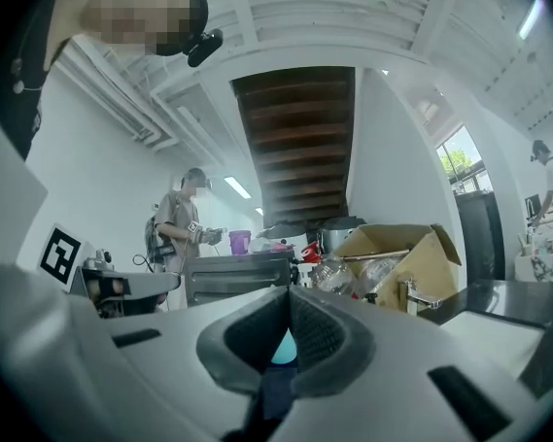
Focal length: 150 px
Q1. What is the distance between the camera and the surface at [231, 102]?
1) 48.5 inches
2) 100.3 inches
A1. 1

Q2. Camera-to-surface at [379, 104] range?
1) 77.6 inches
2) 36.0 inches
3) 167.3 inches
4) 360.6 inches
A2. 2

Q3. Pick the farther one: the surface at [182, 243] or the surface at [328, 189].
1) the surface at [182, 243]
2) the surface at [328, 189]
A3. 2

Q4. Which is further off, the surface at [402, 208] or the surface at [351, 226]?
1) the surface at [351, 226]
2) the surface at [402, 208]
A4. 1

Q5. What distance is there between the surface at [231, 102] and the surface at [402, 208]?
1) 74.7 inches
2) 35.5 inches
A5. 1

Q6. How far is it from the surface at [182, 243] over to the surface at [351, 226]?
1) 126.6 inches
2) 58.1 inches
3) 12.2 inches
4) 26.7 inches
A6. 2

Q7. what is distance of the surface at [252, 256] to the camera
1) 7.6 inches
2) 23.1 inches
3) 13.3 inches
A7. 2

